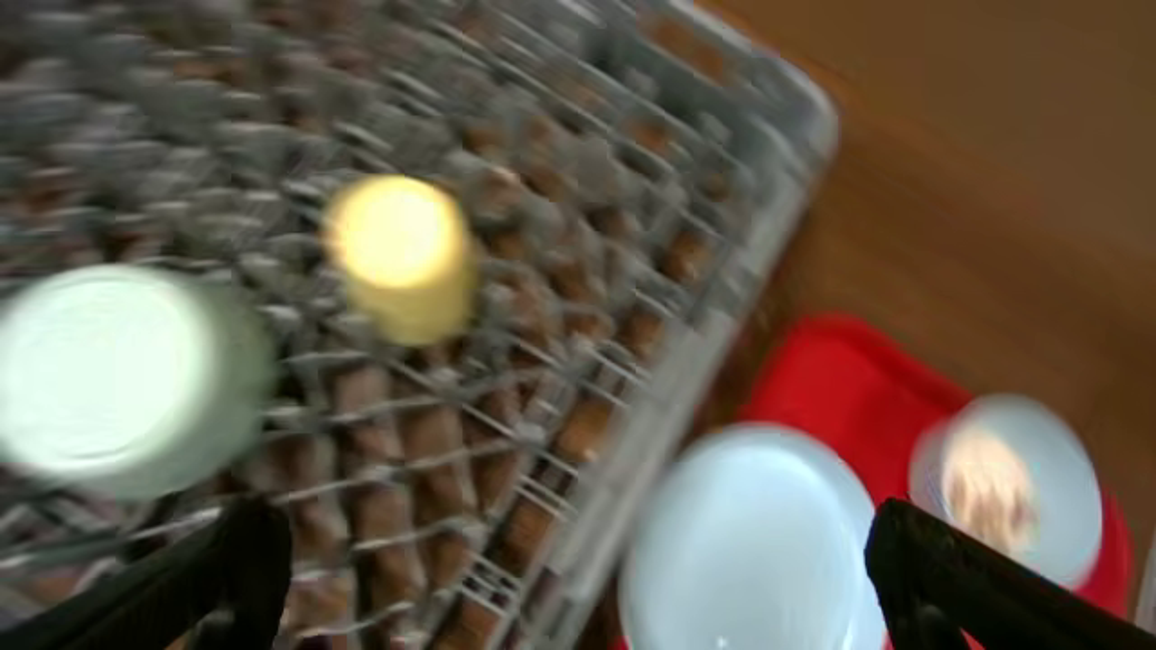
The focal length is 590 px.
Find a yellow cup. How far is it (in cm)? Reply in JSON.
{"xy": [401, 255], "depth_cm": 27.5}
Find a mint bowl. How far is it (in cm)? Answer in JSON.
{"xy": [118, 381], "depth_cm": 25.1}
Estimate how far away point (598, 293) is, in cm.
40.4
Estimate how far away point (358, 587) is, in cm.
33.4
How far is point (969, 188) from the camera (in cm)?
50.0
